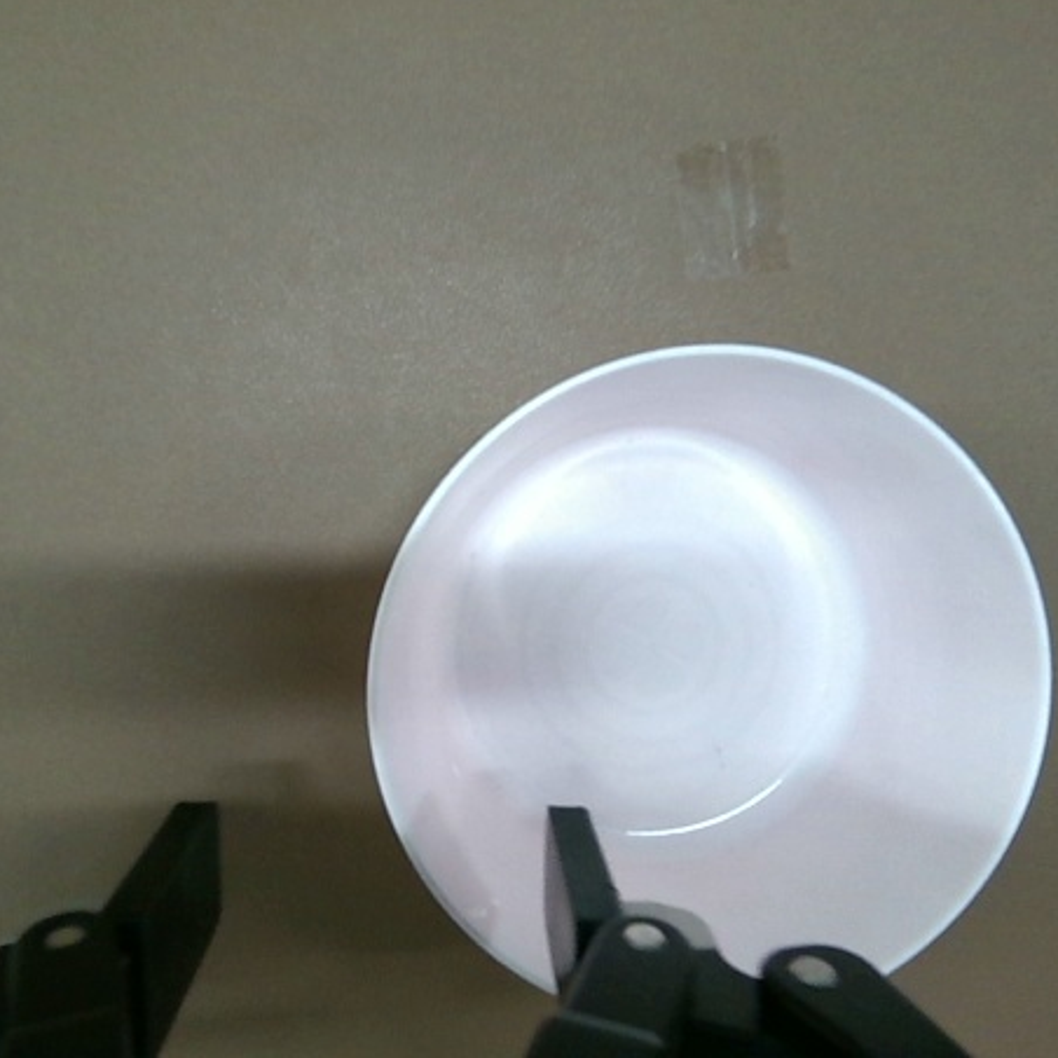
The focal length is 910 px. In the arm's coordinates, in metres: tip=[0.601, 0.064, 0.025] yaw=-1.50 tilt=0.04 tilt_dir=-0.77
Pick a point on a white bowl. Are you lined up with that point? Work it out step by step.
White bowl: pixel (715, 602)
Where the gripper would land: (387, 778)
Offset right in the picture: about 0.073 m
Offset up in the picture: about 0.038 m
Picture right, in the arm's axes = (cos(yaw), sin(yaw)) = (cos(-1.50), sin(-1.50)) = (0.071, -0.997)
Picture up, in the arm's axes = (-sin(yaw), cos(yaw)) = (0.997, 0.071)
Move = offset right * picture right + offset up * picture up = 0.073 * (0.071, -0.997) + 0.038 * (0.997, 0.071) = (0.043, -0.070) m
Goal = tip + move = (0.601, 0.064) + (0.043, -0.070) = (0.644, -0.006) m
Distance to move = sqrt(0.043^2 + (-0.070)^2) = 0.082 m
Lined up (within 0.02 m)? 0.082 >= 0.02, so no
